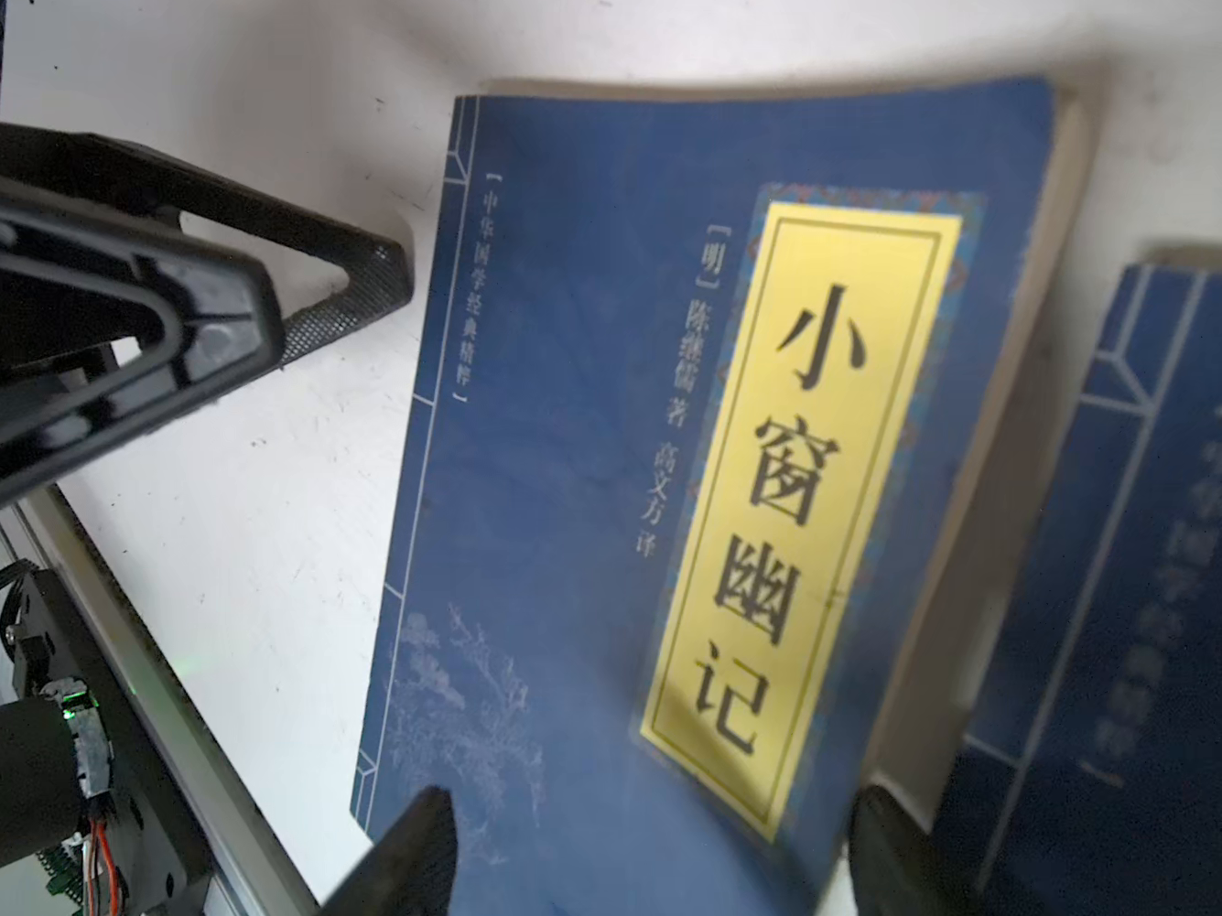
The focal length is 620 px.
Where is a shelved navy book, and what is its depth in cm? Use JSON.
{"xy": [738, 292], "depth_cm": 10.0}
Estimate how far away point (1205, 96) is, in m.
0.079
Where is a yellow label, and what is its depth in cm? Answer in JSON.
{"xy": [848, 284], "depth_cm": 9.0}
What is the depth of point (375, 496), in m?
0.177
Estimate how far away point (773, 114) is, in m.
0.096
